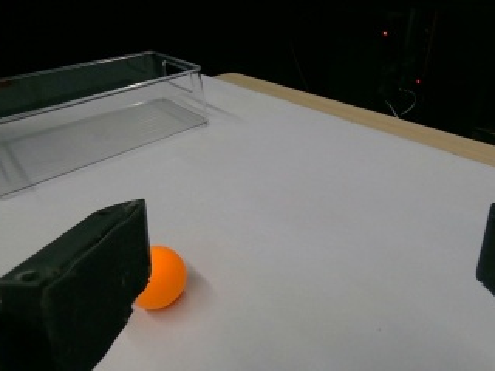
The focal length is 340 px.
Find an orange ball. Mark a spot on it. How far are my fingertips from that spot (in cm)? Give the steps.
Where the fingertips would meet: at (306, 205), depth ≈ 11.2 cm
Orange ball: at (167, 282), depth ≈ 20.6 cm
Forward = object depth - fingertip depth = 20.6 - 11.2 = 9.4 cm
Right of the fingertips ≈ -7.7 cm
Down from the fingertips ≈ 5.3 cm
Distance = sqrt(forward^2 + right^2 + down^2) = sqrt(9.4^2 + (-7.7)^2 + 5.3^2) = 13.3 cm
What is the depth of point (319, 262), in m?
0.250
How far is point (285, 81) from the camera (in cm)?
153.8
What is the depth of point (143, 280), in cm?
8.5
